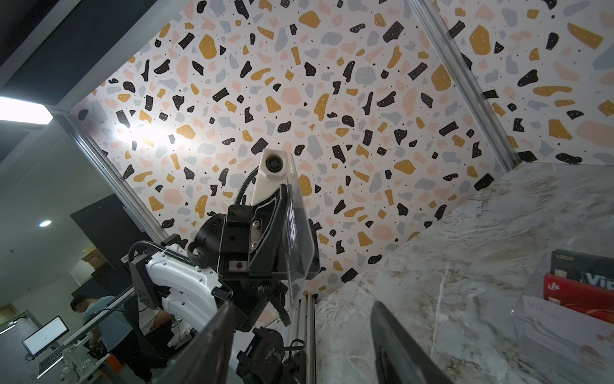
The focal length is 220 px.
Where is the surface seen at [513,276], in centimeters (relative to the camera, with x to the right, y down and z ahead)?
(35.8, 13.8, 36.6)

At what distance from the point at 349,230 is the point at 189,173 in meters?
0.559

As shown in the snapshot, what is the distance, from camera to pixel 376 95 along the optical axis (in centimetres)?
64.7

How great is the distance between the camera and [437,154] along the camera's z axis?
0.656 metres

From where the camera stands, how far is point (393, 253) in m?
0.622

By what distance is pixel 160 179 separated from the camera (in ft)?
2.354

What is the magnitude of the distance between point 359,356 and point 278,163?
400 millimetres

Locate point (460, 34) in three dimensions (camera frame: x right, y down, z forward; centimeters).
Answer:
(41.0, -37.5, 55.7)

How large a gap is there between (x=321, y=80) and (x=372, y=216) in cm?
42.9

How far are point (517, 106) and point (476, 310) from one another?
483mm

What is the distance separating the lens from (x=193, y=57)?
26.43 inches

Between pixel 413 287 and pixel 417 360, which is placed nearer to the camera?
pixel 417 360

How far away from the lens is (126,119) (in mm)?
697

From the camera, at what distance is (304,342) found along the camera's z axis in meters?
0.517

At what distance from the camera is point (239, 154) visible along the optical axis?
0.701 m

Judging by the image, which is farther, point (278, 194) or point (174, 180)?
point (174, 180)

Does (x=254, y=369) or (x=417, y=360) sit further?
(x=254, y=369)
